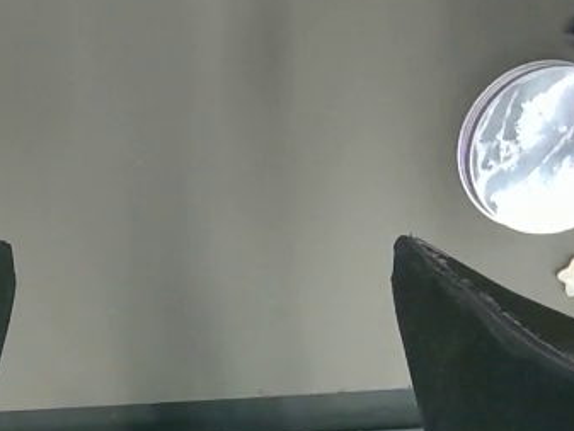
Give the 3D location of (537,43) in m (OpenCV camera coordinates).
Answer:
(0.121, -0.085, 0.337)

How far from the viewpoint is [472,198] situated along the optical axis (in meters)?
0.36

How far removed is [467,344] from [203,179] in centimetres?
23.1

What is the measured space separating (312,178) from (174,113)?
76 millimetres

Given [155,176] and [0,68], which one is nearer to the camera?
[0,68]

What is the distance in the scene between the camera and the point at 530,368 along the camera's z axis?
0.09 metres

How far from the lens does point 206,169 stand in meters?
0.33

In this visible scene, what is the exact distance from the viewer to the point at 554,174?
34.5cm

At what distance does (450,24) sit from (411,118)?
0.05 m

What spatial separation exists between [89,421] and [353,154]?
202mm

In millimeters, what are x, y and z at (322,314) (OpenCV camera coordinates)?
(18, 52, 363)

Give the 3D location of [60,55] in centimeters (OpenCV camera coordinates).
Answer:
(-10.6, -7.5, 29.7)

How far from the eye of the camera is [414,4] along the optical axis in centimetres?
32.0

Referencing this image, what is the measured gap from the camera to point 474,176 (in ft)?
1.15

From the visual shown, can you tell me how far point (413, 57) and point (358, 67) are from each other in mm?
27

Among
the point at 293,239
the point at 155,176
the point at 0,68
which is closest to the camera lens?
the point at 0,68

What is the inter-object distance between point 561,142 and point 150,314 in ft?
0.73

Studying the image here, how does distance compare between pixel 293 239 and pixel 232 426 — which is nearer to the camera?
pixel 293 239

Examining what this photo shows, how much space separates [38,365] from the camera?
34.4cm

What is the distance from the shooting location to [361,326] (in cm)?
36.9

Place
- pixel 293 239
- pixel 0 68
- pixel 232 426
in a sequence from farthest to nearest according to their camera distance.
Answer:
pixel 232 426
pixel 293 239
pixel 0 68

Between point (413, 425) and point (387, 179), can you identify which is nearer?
point (387, 179)

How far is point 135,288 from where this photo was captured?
340 millimetres
